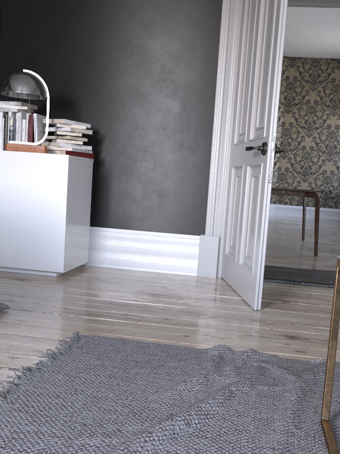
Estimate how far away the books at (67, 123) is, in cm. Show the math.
Edge pixels: (49, 121), (90, 125)
True size ≈ 32.5 cm
Size in pixels = √((90 − 49)² + (125 − 121)²) = 41 px
Focal length ≈ 520 px
Distance = focal length × true size ÷ size in pixels = 520 × 32.5 ÷ 41 = 412.2 cm
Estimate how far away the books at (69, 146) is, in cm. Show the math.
Edge pixels: (41, 144), (92, 147)
True size ≈ 39.1 cm
Size in pixels = √((92 − 41)² + (147 − 144)²) = 51 px
Distance = focal length × true size ÷ size in pixels = 520 × 39.1 ÷ 51 = 398.7 cm
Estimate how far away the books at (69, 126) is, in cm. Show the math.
Edge pixels: (55, 125), (87, 127)
True size ≈ 25.1 cm
Size in pixels = √((87 − 55)² + (127 − 125)²) = 32 px
Distance = focal length × true size ÷ size in pixels = 520 × 25.1 ÷ 32 = 407.9 cm
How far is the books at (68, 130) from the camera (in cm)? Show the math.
Edge pixels: (48, 128), (92, 131)
True size ≈ 34.3 cm
Size in pixels = √((92 − 48)² + (131 − 128)²) = 44 px
Distance = focal length × true size ÷ size in pixels = 520 × 34.3 ÷ 44 = 405.4 cm
